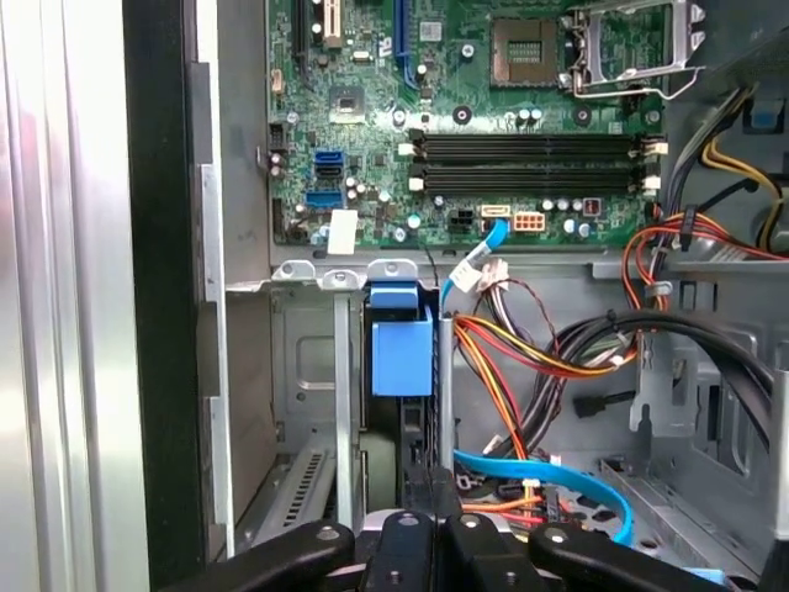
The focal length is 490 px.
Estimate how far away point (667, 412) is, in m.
0.28
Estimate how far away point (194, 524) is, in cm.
16.2
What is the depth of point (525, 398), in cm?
32.7
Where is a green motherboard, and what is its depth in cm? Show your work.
Position in the image: (421, 114)
Edge pixels: (269, 123), (661, 123)
Span in pixels = 661 - 269 = 392 px
Actual span ≈ 24.7 cm
Distance from the camera = focal length × actual span / span in pixels = 490 × 24.7 / 392 = 30.9 cm
